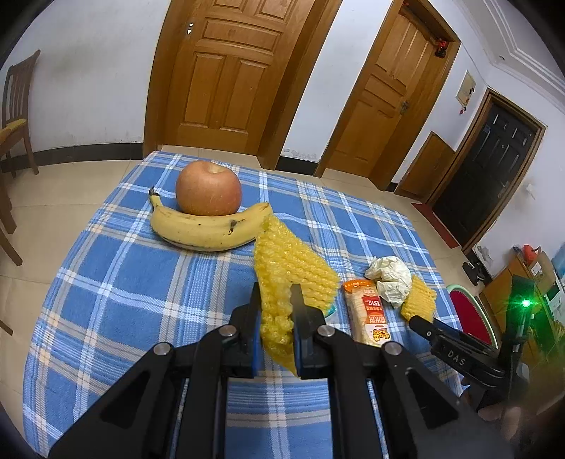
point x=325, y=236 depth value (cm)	29
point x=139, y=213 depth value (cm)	22
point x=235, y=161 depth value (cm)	156
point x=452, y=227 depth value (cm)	221
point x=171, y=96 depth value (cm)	117
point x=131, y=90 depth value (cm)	86
